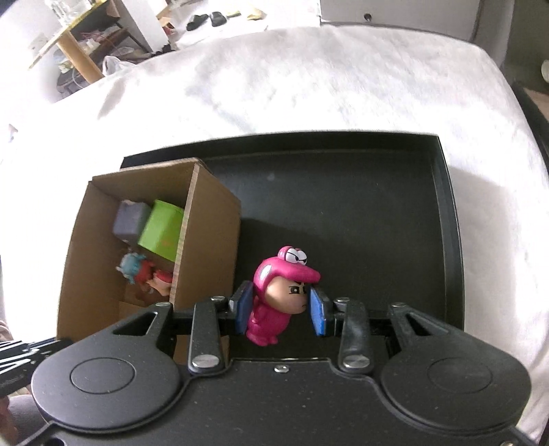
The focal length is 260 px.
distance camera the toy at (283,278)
13.0 cm
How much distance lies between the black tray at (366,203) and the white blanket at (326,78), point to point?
22.2 cm
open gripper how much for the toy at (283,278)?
3.0 cm
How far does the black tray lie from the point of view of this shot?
24.6 cm
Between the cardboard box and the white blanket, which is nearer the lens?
the cardboard box
